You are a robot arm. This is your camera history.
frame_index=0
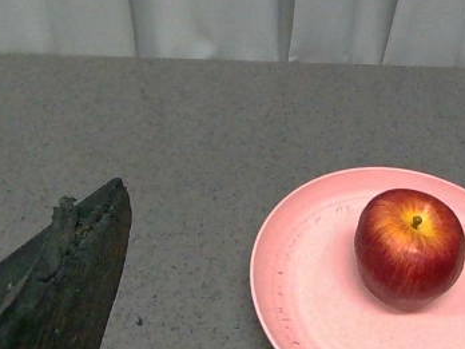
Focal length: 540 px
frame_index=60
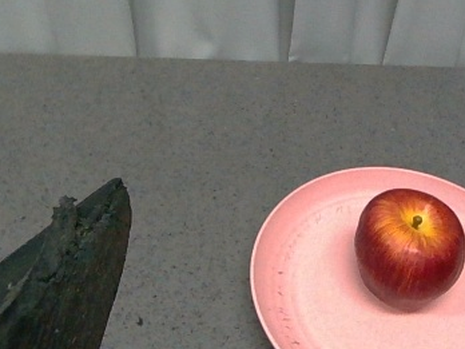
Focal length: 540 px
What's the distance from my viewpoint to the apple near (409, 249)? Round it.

0.36 m

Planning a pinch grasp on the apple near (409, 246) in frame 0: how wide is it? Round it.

0.08 m

